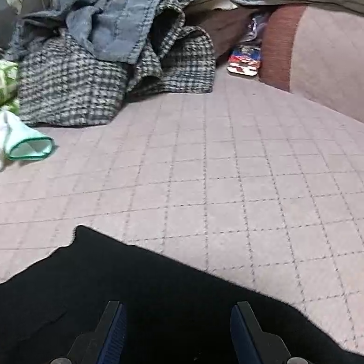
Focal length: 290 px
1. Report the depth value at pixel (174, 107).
42.9 cm.
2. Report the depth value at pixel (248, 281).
18.7 cm.
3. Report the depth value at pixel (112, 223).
24.2 cm.
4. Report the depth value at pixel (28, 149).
33.3 cm.
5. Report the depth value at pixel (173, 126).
37.6 cm.
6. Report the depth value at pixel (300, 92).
48.6 cm.
